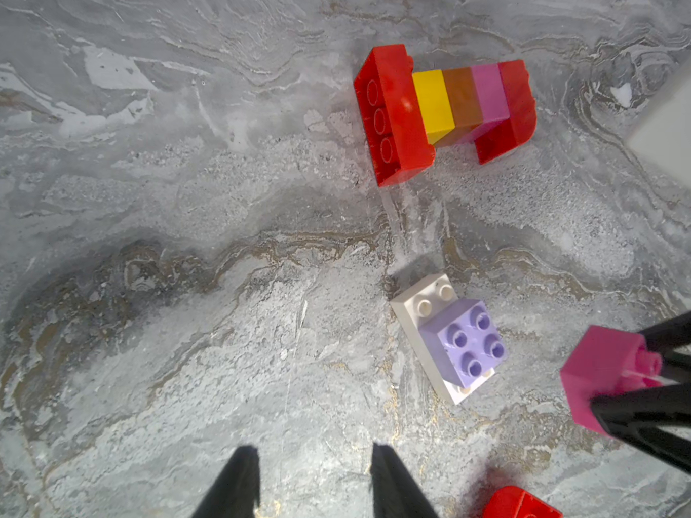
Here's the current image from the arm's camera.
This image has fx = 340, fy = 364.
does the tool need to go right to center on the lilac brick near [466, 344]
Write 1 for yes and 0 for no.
1

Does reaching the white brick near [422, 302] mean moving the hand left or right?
right

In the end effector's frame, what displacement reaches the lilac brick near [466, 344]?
78 mm right; 22 mm down; 81 mm forward

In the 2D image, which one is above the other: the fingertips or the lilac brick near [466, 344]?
the lilac brick near [466, 344]

